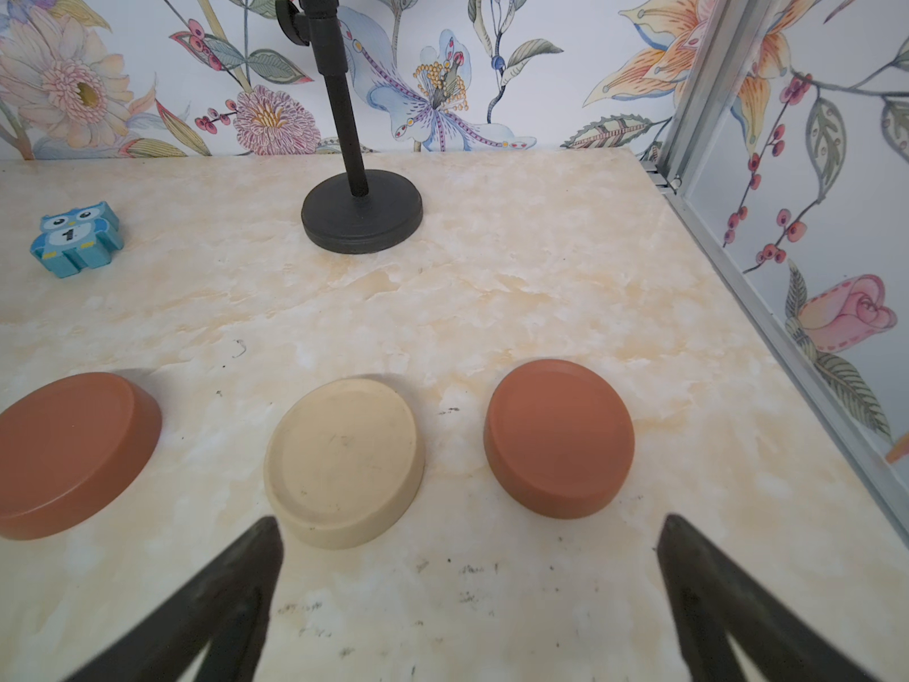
<question>left/right distance from the fingertips to the reddish-brown lids at [55, 452]
In centimeters, please.</question>
<answer>Left by 21.7 centimeters</answer>
<question>right of the claw: the beige lid at [343, 461]? Return a boolean.</question>
<answer>False</answer>
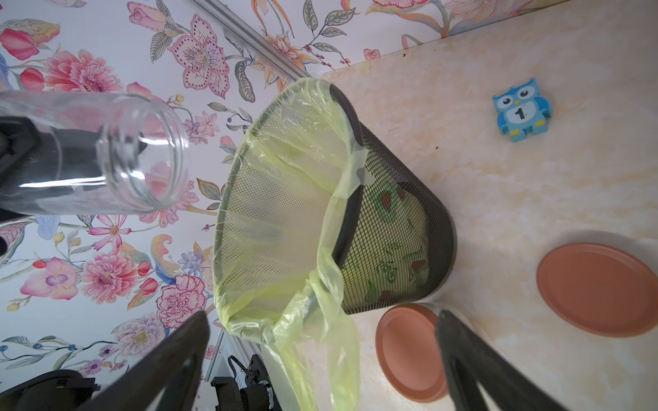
<question>left/right distance from the fingertips to the blue owl tile at [522, 110]
In centimeters, please.</question>
<answer>Right by 26.2 centimeters</answer>
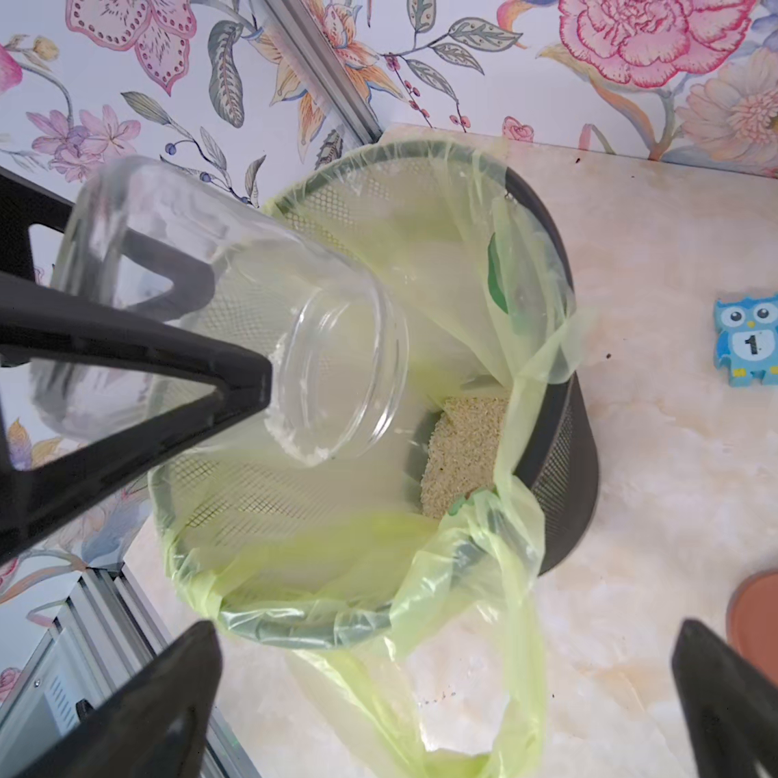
<question>left/right distance from the fingertips to the blue owl block at [754, 341]
In centimeters, please.</question>
<answer>Right by 24.7 centimeters</answer>
